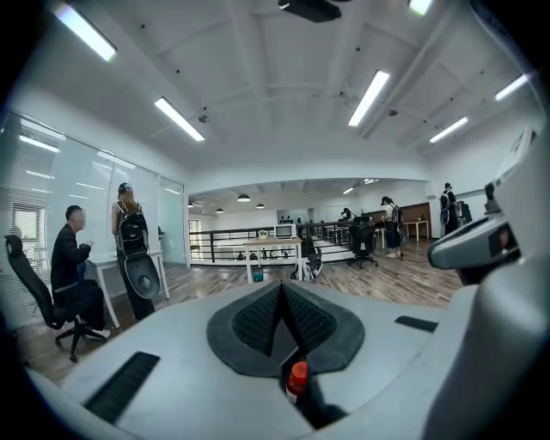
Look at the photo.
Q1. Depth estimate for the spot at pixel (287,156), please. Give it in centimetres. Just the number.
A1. 322.3

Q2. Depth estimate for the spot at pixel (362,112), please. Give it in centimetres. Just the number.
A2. 160.3

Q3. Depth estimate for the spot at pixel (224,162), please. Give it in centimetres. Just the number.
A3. 332.1

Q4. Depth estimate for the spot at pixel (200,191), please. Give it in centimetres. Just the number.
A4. 333.5

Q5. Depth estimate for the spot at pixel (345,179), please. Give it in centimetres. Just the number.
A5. 318.9

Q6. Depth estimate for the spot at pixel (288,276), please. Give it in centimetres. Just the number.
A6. 243.9

